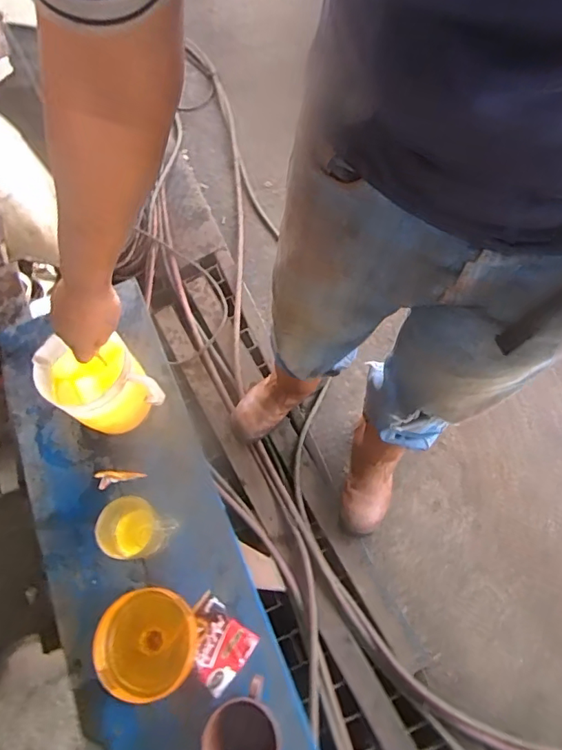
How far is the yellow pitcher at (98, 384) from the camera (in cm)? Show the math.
Endpoints: (53, 334), (132, 430)
True size ≈ 18.5 cm
Size in pixels = √((132 − 53)² + (430 − 334)²) = 124 px
Focal length ≈ 500 px
Distance from the camera = focal length × true size / size in pixels = 500 × 18.5 / 124 = 74.6 cm
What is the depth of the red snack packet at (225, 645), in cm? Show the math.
Endpoints: (193, 607), (248, 660)
True size ≈ 10.1 cm
Size in pixels = √((248 − 193)² + (660 − 607)²) = 76 px
Distance from the camera = focal length × true size / size in pixels = 500 × 10.1 / 76 = 66.4 cm
